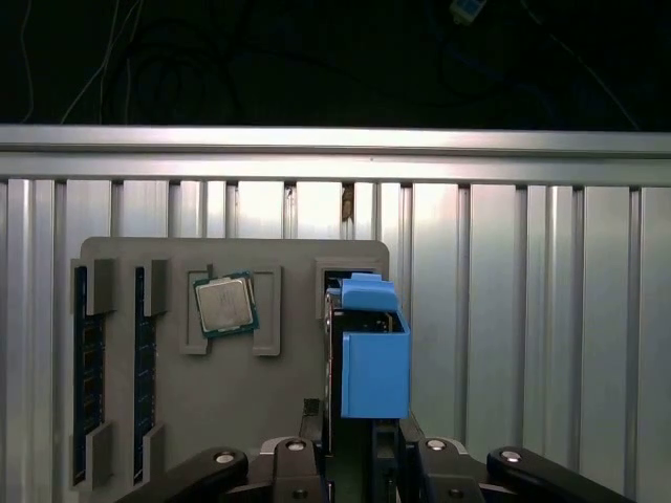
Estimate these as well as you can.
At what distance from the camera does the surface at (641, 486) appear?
~286 millimeters
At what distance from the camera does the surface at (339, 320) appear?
~130 millimeters
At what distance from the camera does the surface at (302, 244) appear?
~279 millimeters
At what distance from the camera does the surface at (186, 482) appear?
~90 millimeters
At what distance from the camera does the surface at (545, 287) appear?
~286 millimeters
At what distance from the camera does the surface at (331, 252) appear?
~279 millimeters
